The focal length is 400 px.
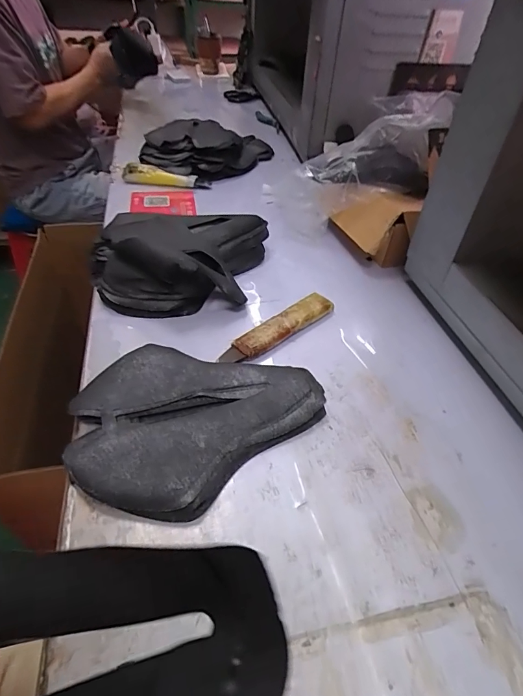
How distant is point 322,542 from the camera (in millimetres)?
347

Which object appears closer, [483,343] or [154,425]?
[154,425]

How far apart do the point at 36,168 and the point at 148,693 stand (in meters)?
1.426

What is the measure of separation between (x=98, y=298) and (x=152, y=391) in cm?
19.2

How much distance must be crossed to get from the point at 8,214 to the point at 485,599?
1.520 metres

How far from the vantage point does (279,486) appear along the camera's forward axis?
15.07 inches

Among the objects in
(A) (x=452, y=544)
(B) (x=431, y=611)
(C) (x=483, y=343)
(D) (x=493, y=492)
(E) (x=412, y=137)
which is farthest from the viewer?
(E) (x=412, y=137)

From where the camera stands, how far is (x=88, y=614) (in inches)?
6.35

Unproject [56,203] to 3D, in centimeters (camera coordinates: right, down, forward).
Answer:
(-64.1, -45.3, 125.8)

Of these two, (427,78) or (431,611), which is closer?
(431,611)

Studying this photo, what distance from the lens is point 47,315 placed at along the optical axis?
1387mm

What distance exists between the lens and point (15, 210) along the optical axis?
1.279 meters

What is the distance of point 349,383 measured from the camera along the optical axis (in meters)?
0.480

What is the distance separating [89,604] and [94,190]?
1313 mm

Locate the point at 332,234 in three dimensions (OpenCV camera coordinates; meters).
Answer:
(0.125, -0.200, 0.710)

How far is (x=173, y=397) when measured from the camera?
0.423 meters

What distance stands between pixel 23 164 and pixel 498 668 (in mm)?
1501

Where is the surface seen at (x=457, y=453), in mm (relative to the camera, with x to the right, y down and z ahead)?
(203, 109, 417)

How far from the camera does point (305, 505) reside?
368 mm

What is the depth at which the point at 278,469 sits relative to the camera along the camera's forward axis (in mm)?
394

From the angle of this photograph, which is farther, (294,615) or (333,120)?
(333,120)

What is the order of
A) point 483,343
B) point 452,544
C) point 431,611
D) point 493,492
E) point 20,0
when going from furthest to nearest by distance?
point 20,0, point 483,343, point 493,492, point 452,544, point 431,611

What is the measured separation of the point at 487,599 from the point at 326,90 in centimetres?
84.2
